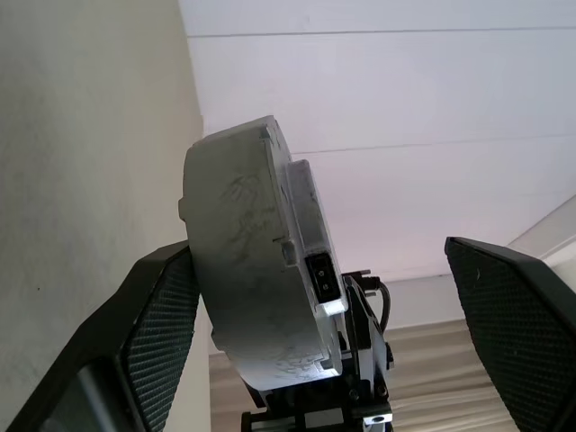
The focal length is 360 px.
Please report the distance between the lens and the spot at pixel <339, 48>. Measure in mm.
660 millimeters
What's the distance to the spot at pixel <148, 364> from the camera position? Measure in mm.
66 millimeters
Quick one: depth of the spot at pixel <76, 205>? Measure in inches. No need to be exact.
8 inches
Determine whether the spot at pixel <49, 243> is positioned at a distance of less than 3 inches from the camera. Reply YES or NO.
NO
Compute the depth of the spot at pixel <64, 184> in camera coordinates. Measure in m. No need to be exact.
0.18 meters
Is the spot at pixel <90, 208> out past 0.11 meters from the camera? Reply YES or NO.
YES
